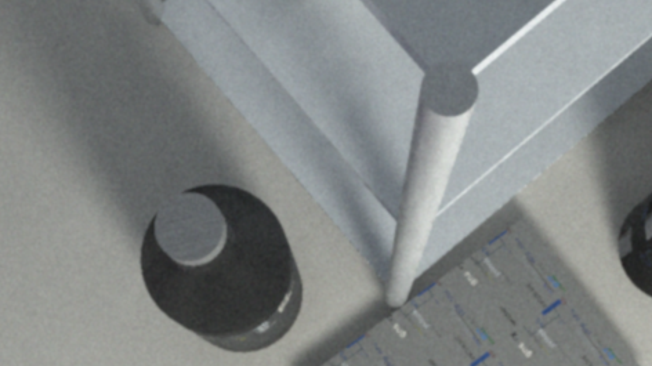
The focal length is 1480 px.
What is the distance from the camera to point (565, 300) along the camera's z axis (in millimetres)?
918

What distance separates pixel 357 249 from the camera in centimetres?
93.1

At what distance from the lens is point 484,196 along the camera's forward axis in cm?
93.1

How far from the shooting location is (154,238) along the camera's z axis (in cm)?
73.4

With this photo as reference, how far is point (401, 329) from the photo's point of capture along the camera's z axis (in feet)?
3.009

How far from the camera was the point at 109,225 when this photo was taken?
94.4cm

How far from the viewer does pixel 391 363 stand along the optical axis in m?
0.914

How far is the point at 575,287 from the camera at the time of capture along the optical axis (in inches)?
36.18

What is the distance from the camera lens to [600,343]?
91.3cm

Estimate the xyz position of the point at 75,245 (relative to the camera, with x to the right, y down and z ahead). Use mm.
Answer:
(-160, 40, 943)
